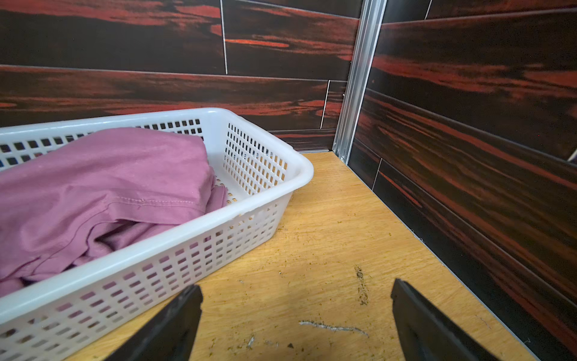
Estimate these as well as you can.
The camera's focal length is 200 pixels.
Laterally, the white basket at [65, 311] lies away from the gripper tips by 14.6 cm to the left.
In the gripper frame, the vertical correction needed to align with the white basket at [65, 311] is 4.1 cm down.
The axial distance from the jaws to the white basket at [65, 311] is 1.7 cm.
